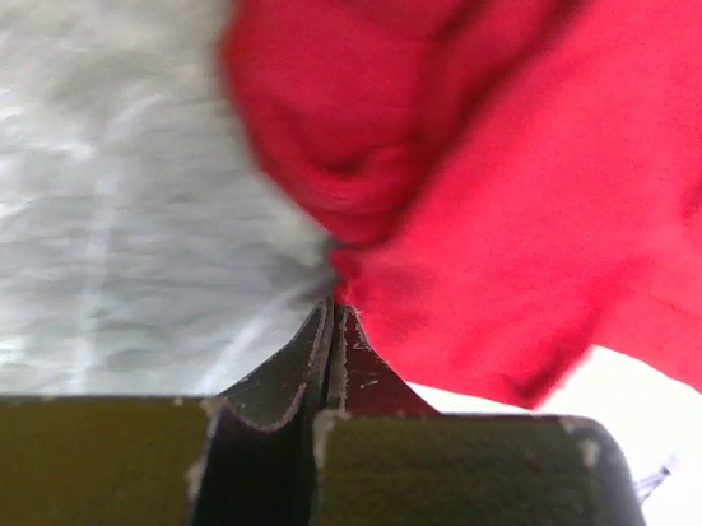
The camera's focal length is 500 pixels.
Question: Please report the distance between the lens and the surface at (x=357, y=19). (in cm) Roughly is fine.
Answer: 12 centimeters or so.

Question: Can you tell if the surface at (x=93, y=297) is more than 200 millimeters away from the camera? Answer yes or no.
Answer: no

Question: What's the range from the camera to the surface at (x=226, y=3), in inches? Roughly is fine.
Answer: Looks like 4 inches.

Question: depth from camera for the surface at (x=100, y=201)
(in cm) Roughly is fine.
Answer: Maybe 12 centimeters.

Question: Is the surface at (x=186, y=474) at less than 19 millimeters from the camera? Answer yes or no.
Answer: no

